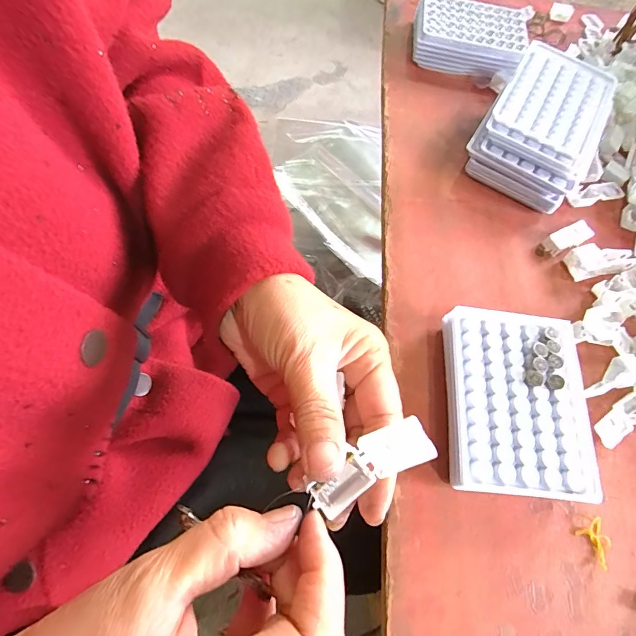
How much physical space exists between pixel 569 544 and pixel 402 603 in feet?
0.41

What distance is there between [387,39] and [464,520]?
1.714ft

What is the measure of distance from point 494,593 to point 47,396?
0.28 m

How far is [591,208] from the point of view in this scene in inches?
15.49

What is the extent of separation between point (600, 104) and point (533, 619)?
1.439 ft

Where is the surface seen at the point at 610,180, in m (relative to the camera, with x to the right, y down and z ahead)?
(0.298, -0.141, 0.404)

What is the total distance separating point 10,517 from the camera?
18.2cm

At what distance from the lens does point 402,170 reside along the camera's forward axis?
0.39 m

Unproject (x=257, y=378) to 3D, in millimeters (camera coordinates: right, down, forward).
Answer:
(-34, 34, 223)

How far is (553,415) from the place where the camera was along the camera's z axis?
0.919 feet

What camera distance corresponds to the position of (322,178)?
83.9cm

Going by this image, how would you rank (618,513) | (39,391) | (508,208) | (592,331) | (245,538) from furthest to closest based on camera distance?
(508,208) > (592,331) > (618,513) > (39,391) > (245,538)

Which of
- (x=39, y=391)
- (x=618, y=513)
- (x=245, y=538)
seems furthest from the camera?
(x=618, y=513)

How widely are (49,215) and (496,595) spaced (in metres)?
0.33

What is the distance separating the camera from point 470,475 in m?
0.26

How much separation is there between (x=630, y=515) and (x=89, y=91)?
424 mm

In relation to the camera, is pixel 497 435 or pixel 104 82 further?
pixel 497 435

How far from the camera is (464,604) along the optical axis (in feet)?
0.81

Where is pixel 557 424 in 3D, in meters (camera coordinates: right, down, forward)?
(0.168, 0.074, 0.277)

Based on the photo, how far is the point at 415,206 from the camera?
371 millimetres

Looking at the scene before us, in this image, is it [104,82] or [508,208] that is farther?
[508,208]

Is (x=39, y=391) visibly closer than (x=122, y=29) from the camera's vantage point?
Yes

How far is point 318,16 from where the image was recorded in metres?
1.32
